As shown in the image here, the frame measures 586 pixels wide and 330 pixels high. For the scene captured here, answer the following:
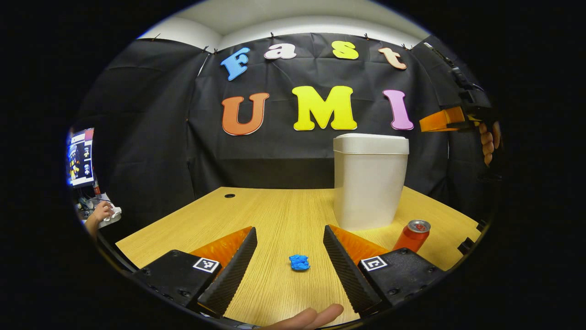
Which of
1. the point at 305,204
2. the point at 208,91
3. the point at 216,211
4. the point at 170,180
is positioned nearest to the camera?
the point at 216,211

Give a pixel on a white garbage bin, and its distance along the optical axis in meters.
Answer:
(370, 183), 0.303 meters

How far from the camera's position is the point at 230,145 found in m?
0.751

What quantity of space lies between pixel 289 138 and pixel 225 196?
1.446 feet

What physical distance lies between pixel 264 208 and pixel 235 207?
108 mm

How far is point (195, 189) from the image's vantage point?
791mm

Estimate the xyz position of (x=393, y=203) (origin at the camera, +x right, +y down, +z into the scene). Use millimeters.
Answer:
(265, 100, 304)

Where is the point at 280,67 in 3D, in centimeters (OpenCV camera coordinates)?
(-6.6, -69.9, 68.2)

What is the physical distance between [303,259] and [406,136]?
2.793ft

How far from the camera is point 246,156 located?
742 mm

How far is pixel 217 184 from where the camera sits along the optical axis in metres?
0.803

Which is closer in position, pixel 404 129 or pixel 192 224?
pixel 192 224

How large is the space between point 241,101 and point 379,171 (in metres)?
0.785

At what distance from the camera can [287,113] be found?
2.367 feet

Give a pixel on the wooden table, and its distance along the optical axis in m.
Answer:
(284, 215), 0.439 m

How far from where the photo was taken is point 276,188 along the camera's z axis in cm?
74.5

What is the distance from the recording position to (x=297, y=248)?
10.89 inches

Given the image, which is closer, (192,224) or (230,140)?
(192,224)

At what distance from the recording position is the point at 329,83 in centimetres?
68.3

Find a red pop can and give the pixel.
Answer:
(413, 234)
